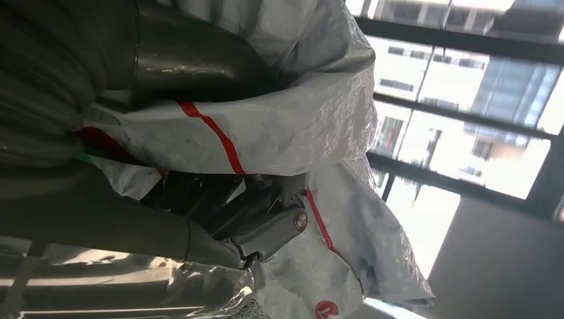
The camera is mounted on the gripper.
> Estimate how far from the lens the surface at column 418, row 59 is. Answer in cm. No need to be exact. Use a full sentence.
The distance from the camera to the surface at column 418, row 59 is 269 centimeters.
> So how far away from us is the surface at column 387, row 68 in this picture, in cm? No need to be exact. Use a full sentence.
Seen from the camera, the surface at column 387, row 68 lies at a depth of 283 centimeters.
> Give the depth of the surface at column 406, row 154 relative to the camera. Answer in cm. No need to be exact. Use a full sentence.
Along the camera's viewing axis, the surface at column 406, row 154 is 276 centimeters out.
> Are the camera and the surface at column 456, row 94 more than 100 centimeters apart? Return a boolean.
True
